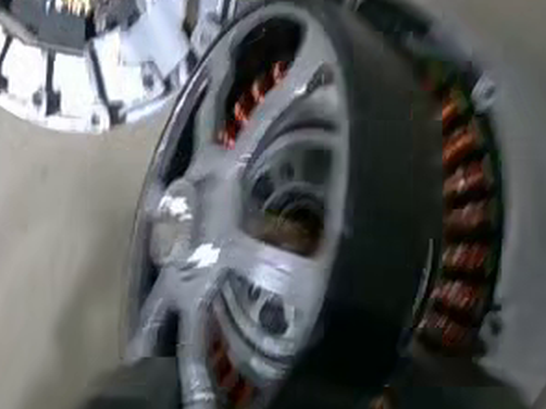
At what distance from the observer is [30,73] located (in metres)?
0.178

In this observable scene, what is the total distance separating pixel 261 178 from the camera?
0.111 m

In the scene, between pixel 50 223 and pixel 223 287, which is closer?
pixel 223 287

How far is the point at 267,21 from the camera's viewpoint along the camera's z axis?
0.118m

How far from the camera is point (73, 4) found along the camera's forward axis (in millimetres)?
173

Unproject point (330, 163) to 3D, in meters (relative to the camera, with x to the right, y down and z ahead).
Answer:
(0.007, -0.005, 0.100)

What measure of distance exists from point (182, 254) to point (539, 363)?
6.1 cm

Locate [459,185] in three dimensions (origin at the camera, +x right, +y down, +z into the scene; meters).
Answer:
(0.029, -0.003, 0.120)

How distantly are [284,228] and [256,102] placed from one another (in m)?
0.026

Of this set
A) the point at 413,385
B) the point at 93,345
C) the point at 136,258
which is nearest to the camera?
the point at 413,385

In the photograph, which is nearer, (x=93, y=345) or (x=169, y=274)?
(x=169, y=274)

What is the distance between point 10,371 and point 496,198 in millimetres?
215

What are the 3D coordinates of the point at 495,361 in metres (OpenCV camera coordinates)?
(0.034, 0.025, 0.114)

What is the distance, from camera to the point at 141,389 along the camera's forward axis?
8.7 cm

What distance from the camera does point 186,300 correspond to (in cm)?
11.4

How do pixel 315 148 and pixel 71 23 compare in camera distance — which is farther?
pixel 71 23

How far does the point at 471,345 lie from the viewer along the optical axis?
11.4 centimetres

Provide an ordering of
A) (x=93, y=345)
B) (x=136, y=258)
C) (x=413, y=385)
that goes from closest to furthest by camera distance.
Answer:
(x=413, y=385), (x=136, y=258), (x=93, y=345)

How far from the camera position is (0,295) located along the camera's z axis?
283 millimetres

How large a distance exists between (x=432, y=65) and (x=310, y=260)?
4.8 centimetres

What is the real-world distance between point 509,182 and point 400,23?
0.034 metres

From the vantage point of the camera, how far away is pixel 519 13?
0.143 metres
